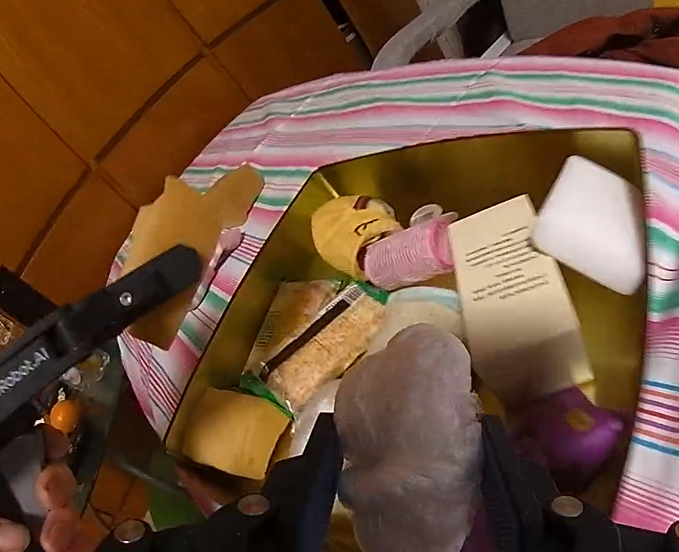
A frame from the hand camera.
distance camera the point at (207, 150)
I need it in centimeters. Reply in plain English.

That's 84 centimeters.

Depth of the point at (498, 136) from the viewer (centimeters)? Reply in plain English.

About 27 centimeters from the camera.

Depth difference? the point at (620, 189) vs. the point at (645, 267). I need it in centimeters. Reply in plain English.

4 centimeters farther.

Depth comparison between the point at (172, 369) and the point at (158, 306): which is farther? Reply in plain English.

The point at (172, 369), by depth.

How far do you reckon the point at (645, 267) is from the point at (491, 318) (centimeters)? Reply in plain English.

Roughly 8 centimeters.

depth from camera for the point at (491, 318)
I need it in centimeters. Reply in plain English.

About 18 centimeters.

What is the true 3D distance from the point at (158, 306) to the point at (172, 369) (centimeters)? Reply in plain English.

Roughly 28 centimeters.

